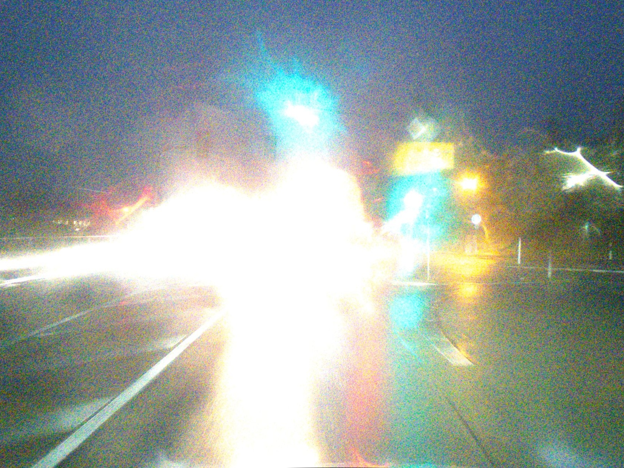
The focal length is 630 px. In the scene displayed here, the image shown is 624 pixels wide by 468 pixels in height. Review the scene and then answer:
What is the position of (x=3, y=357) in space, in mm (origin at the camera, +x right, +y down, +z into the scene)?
(-3659, 1392, 7632)

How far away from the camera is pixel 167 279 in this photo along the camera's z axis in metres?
18.5

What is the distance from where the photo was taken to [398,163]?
2282 centimetres

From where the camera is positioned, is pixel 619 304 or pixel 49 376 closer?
pixel 49 376

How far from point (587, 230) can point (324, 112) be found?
26.1 meters

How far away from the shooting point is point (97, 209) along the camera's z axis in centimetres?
4534

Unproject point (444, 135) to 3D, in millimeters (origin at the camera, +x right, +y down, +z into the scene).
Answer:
(4796, -3403, 22643)

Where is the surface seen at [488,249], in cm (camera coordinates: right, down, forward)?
(1345, 115, 4745)

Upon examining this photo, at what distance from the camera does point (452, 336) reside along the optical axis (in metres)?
9.28

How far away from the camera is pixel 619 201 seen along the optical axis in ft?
140

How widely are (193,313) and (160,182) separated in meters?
23.9

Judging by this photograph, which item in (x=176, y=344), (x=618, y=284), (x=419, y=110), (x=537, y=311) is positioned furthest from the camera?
(x=419, y=110)

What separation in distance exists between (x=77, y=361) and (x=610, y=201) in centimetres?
4301

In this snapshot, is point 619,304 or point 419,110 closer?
point 619,304

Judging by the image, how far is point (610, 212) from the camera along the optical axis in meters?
42.0

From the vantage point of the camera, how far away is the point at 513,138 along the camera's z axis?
870 inches

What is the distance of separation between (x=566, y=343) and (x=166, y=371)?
17.9 feet

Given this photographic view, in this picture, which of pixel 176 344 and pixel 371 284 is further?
pixel 371 284

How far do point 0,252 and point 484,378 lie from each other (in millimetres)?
13939

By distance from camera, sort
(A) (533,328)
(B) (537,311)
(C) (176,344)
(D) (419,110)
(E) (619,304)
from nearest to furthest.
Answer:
1. (C) (176,344)
2. (A) (533,328)
3. (B) (537,311)
4. (E) (619,304)
5. (D) (419,110)

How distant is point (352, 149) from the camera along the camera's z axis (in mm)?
23103

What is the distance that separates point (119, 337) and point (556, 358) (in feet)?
19.2

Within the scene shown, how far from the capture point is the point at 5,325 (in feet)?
32.4
